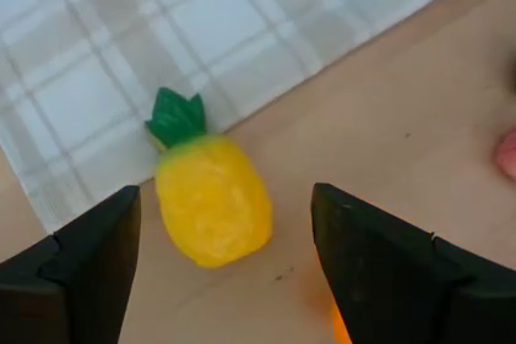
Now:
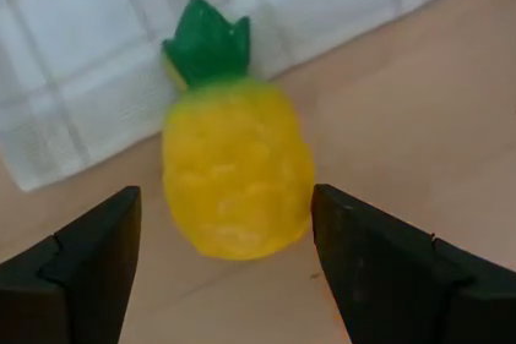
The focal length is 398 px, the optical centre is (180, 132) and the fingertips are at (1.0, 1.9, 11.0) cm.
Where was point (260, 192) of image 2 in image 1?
[229, 214]
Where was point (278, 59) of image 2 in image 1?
[228, 116]
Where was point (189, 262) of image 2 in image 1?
[182, 275]
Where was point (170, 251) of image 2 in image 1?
[166, 267]
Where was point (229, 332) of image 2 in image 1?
[220, 330]
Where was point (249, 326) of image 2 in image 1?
[234, 324]
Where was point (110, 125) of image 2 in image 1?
[111, 179]
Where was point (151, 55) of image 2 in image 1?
[136, 125]
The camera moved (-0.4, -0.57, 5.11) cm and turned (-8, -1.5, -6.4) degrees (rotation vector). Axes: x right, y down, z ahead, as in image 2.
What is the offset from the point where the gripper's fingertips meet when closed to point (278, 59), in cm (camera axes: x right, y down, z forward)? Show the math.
Match in image 1: (228, 116)
Lens distortion: small
Corrected for the turn = (228, 116) rotated by (8, 1.5, 6.4) degrees = (244, 66)
Shift in x = 244 - 278 = -34 px
Pixels from centre = 244 - 180 = 64 px
Depth = (focal length × move right - pixels from centre × move ahead) / shift = (398 × (-0.4) - 64 × 5.11) / (-34) = (-159.2 - 327.04) / (-34) = -486.24 / (-34) = 14.3 cm
Right of the camera = (x - centre x) × depth / focal length = (278 - 180) × 14.3 / 398 = 3.5 cm
Down from the camera = (y - centre y) × depth / focal length = (59 - 132) × 14.3 / 398 = -2.6 cm
From the fingertips = (right, down, depth) - fingertips = (3.5, -2.6, 14.3) - (1.0, 1.9, 11.0) = (2.5, -4.5, 3.3) cm
Between the fingers? no
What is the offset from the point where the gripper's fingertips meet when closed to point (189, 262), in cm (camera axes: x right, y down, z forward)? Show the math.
Match in image 1: (182, 275)
Lens distortion: small
Corrected for the turn = (182, 275) rotated by (8, 1.5, 6.4) degrees = (180, 215)
Shift in y = 215 - 262 = -47 px
Pixels from centre = 215 - 132 = 83 px
Depth = (focal length × move down - pixels from centre × move ahead) / shift = (398 × (-0.57) - 83 × 5.11) / (-47) = (-226.86 - 424.13) / (-47) = -650.99 / (-47) = 13.9 cm
Right of the camera = (x - centre x) × depth / focal length = (189 - 180) × 13.9 / 398 = 0.3 cm
Down from the camera = (y - centre y) × depth / focal length = (262 - 132) × 13.9 / 398 = 4.5 cm
From the fingertips = (right, down, depth) - fingertips = (0.3, 4.5, 13.9) - (1.0, 1.9, 11.0) = (-0.7, 2.6, 2.9) cm
Between the fingers? no
